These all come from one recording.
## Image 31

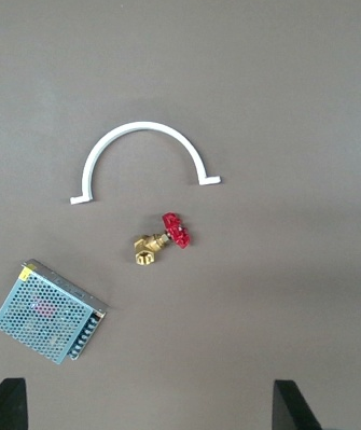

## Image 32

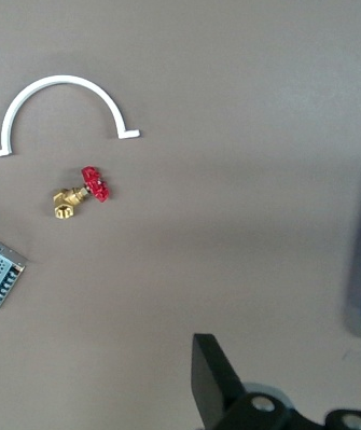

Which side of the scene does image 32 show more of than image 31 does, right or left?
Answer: Right.
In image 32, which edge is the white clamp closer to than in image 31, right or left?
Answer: Left.
